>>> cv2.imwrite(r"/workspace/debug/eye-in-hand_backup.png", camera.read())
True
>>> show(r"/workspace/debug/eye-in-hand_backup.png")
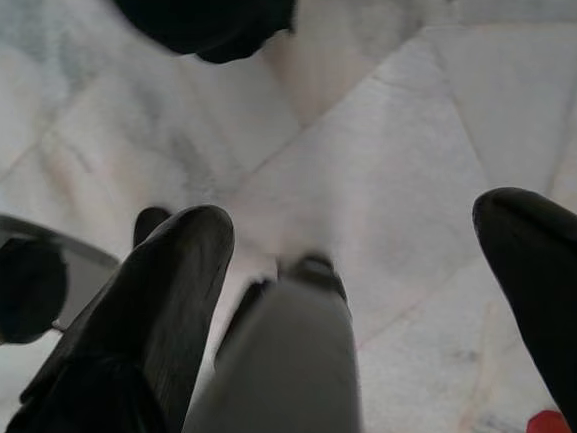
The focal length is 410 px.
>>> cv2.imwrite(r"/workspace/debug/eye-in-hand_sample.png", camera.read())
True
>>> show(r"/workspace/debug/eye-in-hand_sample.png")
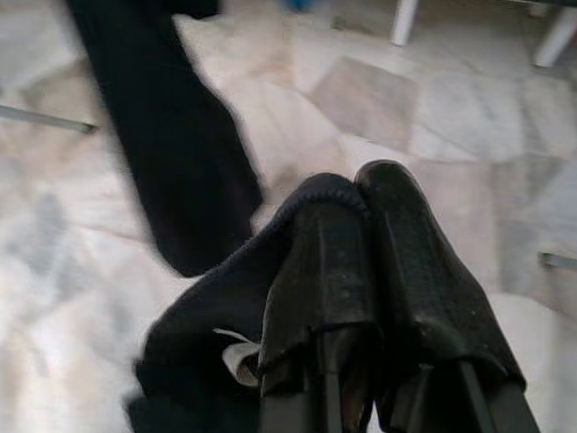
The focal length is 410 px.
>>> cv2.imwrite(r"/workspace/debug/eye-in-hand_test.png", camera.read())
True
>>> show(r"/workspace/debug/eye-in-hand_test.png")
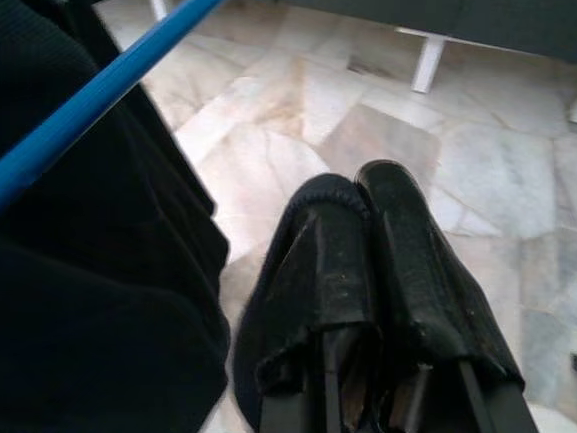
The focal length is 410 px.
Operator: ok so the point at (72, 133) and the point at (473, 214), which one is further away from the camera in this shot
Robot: It would be the point at (473, 214).
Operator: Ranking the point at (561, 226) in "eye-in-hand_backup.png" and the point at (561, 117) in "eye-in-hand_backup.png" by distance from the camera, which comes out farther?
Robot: The point at (561, 117) in "eye-in-hand_backup.png" is farther.
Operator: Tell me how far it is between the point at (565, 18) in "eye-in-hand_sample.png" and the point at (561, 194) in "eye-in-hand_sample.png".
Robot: About 44.7cm, straight-line.
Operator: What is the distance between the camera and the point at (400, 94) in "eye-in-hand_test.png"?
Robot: 108.2cm, roughly.
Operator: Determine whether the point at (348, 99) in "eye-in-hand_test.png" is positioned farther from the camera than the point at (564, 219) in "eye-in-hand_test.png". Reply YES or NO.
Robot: YES
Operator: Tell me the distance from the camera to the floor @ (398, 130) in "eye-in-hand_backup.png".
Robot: Approximately 59.8cm.
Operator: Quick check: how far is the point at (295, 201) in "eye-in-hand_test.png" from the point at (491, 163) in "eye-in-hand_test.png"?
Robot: Roughly 100.4cm in a straight line.
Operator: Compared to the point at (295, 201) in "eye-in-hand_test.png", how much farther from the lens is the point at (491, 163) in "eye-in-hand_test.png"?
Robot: Around 87.2cm, I think.
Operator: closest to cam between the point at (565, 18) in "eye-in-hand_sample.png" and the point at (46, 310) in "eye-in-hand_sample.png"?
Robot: The point at (46, 310) in "eye-in-hand_sample.png" is closest.
